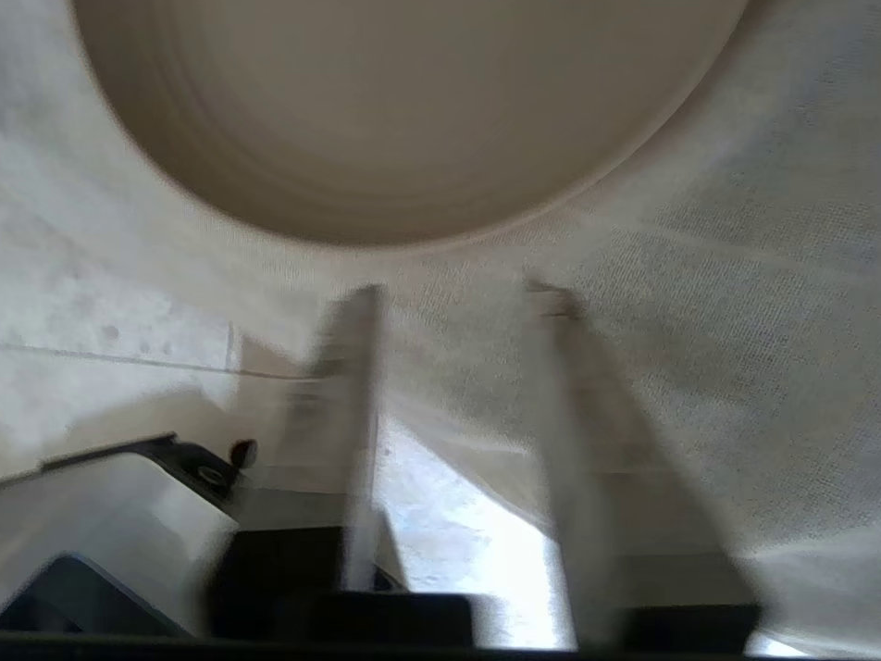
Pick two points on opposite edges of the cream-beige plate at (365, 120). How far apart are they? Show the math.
Physical size ≈ 15.1 cm
Edge pixels: (121, 120), (663, 120)
Size in the image = 663 - 121 = 542 px
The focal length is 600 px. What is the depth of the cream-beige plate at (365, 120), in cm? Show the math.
Depth = focal length · physical size / size in the image = 600 · 15.1 / 542 = 16.7 cm
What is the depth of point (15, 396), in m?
0.757
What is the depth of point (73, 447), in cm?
73.9
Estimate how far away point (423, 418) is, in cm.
19.7
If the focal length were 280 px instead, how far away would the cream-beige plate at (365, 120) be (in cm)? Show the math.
Depth = focal length · physical size / size in the image = 280 · 15.1 / 542 = 7.8 cm
